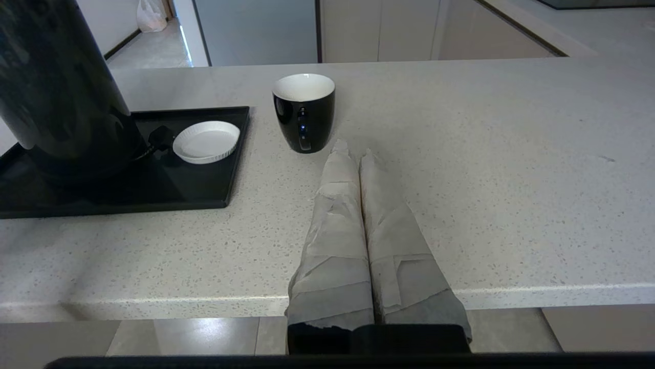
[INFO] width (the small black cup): 7.9 centimeters
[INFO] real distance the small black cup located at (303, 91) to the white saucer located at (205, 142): 17.4 centimeters
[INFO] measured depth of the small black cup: 50.2 centimeters
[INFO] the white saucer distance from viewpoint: 51.9 centimeters
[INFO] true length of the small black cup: 12.2 centimeters
